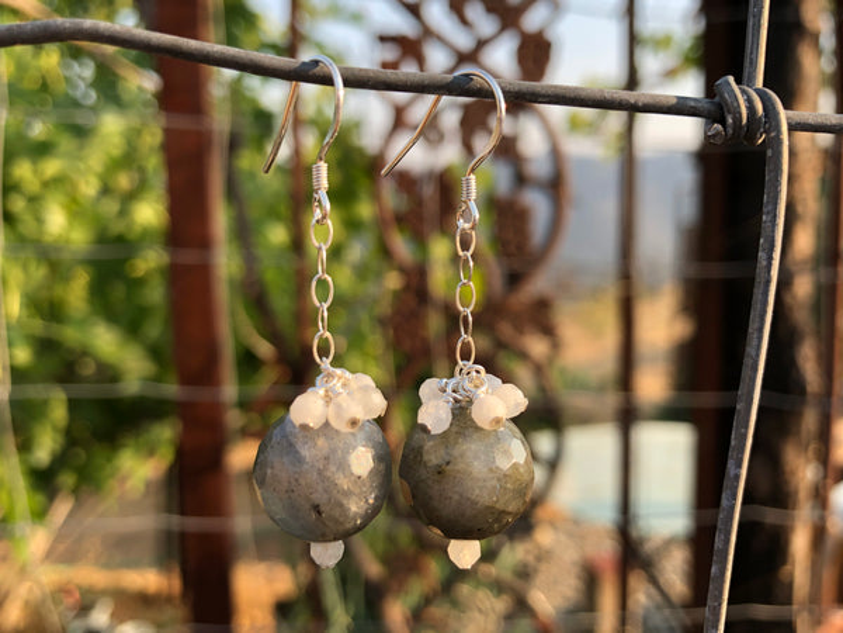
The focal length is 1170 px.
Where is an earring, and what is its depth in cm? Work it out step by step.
Position in the image: (325, 418)
Edge pixels: (321, 55), (329, 566)
Size in pixels = √((329 - 321)² + (566 - 55)²) = 511 px
True size ≈ 6.1 cm
Distance = focal length · true size / size in pixels = 1170 · 6.1 / 511 = 14.0 cm
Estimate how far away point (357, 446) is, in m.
0.14
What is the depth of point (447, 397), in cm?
14.4
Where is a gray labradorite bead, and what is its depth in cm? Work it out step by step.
Position in the image: (322, 478)
Edge pixels: (255, 480), (389, 477)
Size in pixels = √((389 - 255)² + (480 - 477)²) = 134 px
True size ≈ 1.6 cm
Distance = focal length · true size / size in pixels = 1170 · 1.6 / 134 = 14.0 cm
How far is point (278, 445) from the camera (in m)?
0.14
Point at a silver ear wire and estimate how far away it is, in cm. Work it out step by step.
Position in the image: (433, 110)
Edge pixels: (381, 173), (503, 99)
Size in pixels = √((503 - 381)² + (173 - 99)²) = 143 px
True size ≈ 1.6 cm
Distance = focal length · true size / size in pixels = 1170 · 1.6 / 143 = 13.1 cm
